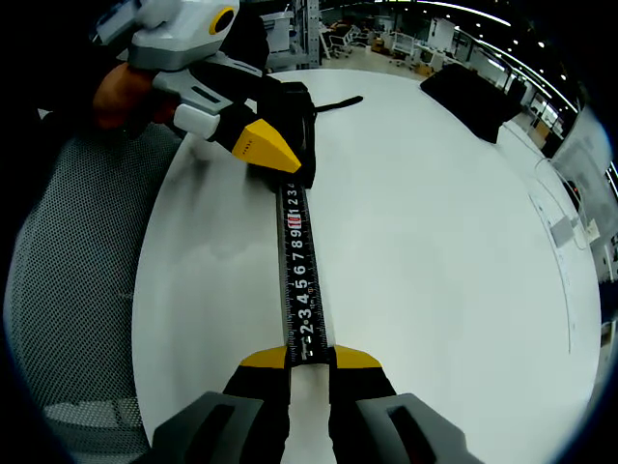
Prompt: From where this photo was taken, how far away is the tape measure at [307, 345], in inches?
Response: 4.2 in

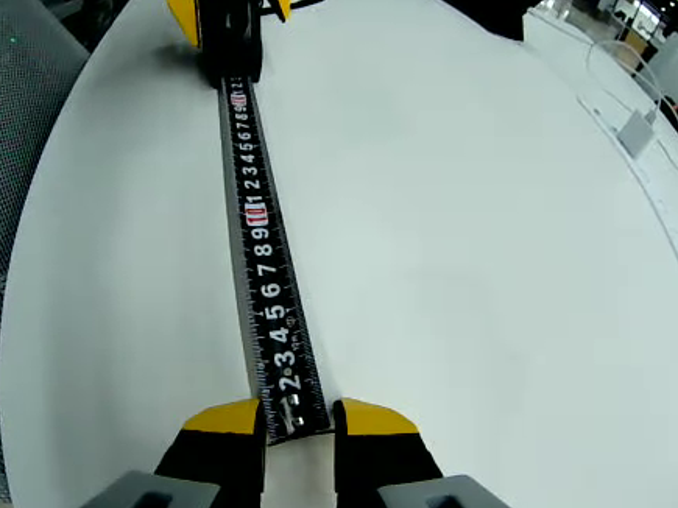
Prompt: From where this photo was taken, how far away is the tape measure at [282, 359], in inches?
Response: 4.9 in

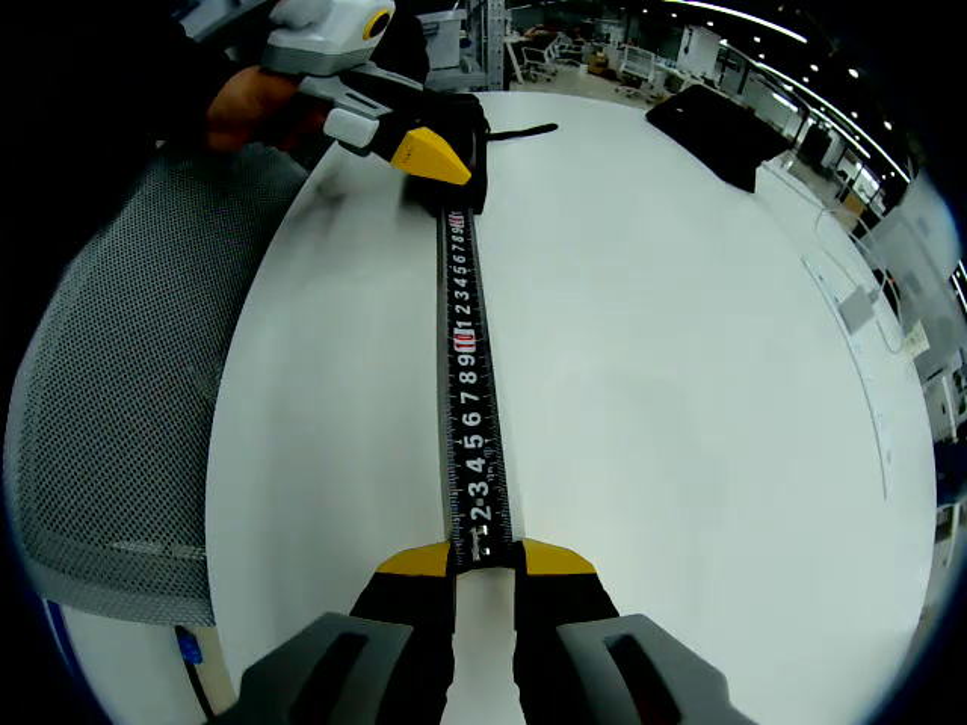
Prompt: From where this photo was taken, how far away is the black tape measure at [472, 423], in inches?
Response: 5.0 in

